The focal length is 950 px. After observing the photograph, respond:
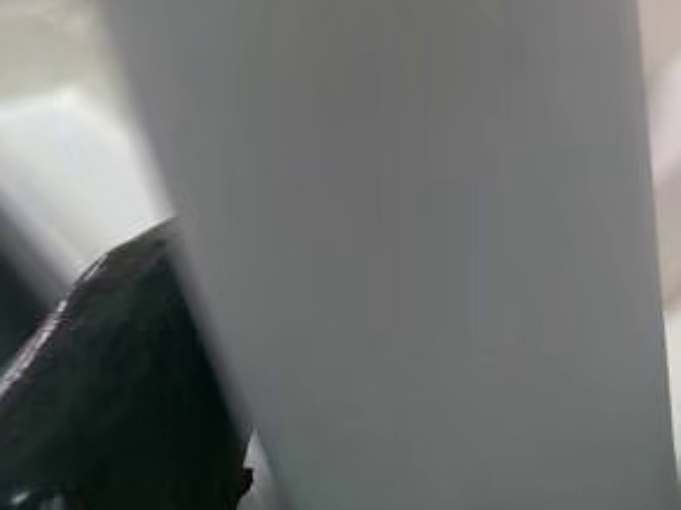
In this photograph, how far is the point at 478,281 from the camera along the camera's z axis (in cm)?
6.3

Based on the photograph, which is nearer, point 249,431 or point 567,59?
point 567,59

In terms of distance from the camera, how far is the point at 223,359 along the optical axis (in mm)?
76

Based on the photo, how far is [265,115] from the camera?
61 millimetres

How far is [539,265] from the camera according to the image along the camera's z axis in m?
0.064

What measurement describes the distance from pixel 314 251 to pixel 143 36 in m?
0.018

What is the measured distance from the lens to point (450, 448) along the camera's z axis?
7.0cm

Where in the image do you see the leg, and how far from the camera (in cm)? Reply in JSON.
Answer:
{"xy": [384, 120], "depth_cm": 5.8}

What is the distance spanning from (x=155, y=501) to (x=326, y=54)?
1.36 inches

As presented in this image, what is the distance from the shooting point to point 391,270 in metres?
0.063

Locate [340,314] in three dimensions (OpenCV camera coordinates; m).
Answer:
(0.000, 0.004, 0.065)

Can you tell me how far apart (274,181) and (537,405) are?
0.025 metres

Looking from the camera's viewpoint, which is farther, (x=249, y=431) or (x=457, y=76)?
(x=249, y=431)

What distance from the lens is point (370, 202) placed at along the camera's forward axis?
61 mm

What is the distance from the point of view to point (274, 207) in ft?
0.207

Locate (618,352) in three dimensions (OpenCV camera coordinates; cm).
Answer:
(2.1, 0.7, 7.1)
